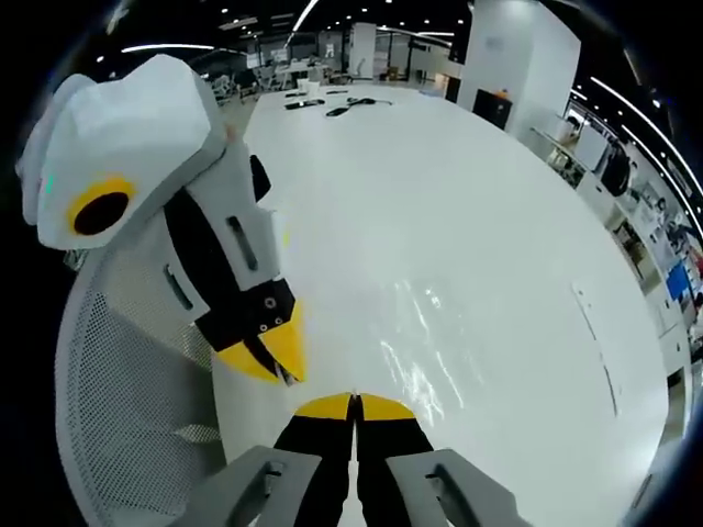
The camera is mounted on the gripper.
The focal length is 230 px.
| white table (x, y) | [483, 242] |
